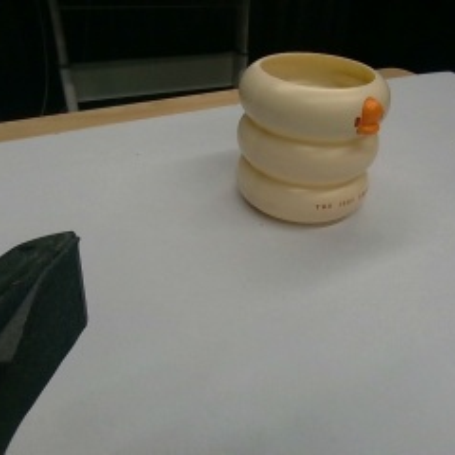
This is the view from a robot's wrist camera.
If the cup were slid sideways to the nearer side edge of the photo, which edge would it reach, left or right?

right

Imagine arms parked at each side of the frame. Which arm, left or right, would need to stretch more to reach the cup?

left

